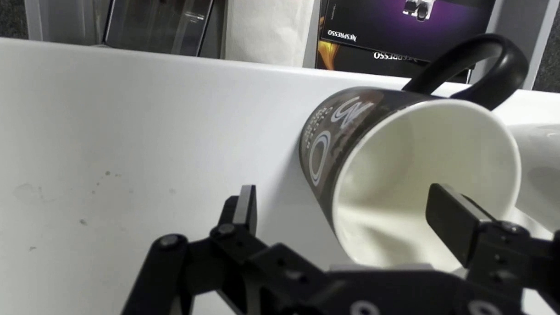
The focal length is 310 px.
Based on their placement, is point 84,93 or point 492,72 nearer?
point 492,72

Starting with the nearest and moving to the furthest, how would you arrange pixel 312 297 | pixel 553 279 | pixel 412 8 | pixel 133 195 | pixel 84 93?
pixel 312 297 → pixel 553 279 → pixel 84 93 → pixel 133 195 → pixel 412 8

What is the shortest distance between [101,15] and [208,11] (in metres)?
0.140

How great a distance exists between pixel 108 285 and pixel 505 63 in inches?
11.12

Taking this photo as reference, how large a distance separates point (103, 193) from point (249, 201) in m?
0.127

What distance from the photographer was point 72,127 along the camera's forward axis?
19.8 centimetres

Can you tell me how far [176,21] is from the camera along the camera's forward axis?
0.319 m

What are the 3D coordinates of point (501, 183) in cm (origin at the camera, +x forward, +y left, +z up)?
(17.0, -11.9, -1.4)

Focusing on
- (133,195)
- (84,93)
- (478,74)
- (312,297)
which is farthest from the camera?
(478,74)

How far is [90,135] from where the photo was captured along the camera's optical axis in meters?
0.201

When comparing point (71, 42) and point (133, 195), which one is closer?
point (133, 195)

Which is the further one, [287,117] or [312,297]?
[287,117]

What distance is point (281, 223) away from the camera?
23.6 centimetres

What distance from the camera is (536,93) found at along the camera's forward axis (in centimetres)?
23.6

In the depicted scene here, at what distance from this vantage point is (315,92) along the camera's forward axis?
0.212 metres

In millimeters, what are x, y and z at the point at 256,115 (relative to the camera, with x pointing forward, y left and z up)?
(211, 16, 28)

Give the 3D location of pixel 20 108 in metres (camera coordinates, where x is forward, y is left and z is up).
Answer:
(0.192, 0.159, 0.030)

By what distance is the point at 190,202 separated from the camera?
0.729 feet

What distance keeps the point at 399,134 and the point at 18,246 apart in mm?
274

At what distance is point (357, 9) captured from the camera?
385 mm

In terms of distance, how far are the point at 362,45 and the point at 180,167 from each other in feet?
0.955

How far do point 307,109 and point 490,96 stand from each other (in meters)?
0.104

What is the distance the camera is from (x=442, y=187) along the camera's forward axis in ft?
0.491
